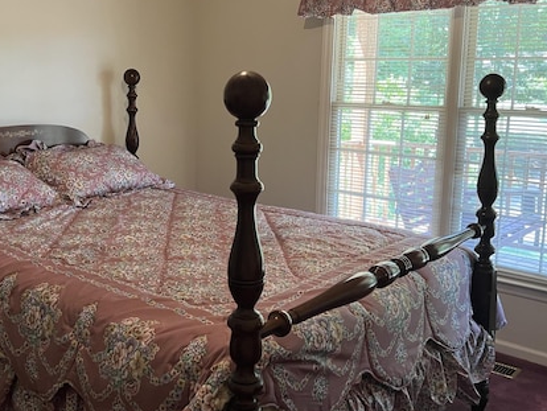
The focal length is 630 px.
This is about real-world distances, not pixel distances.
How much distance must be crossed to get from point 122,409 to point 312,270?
82cm

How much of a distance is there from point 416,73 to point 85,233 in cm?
198

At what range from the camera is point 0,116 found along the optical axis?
327 centimetres

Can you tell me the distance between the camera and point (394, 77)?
356 centimetres

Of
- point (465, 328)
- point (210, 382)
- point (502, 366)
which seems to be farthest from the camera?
point (502, 366)

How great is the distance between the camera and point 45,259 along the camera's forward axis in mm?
2239

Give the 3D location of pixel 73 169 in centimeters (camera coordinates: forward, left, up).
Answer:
(320, 104, 18)

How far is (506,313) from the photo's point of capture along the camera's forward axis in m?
3.37

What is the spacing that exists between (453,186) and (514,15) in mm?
911

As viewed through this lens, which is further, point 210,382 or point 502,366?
point 502,366

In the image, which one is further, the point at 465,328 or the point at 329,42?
the point at 329,42

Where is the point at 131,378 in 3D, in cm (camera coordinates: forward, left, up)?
(167, 38, -46)

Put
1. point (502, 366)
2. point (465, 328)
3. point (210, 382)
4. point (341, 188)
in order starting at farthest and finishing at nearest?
point (341, 188) > point (502, 366) > point (465, 328) > point (210, 382)

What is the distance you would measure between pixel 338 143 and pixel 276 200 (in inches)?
23.6

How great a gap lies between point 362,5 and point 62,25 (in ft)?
5.58

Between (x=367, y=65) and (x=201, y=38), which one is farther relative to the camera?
(x=201, y=38)

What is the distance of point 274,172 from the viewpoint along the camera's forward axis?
13.4ft

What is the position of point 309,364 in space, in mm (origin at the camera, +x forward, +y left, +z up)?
(1663, -91, -409)

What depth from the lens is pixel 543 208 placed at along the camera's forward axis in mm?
3196

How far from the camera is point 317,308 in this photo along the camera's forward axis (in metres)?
1.58

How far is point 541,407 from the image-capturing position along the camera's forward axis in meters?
2.86

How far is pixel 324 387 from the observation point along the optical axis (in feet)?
5.60

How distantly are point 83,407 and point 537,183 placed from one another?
2.38 meters
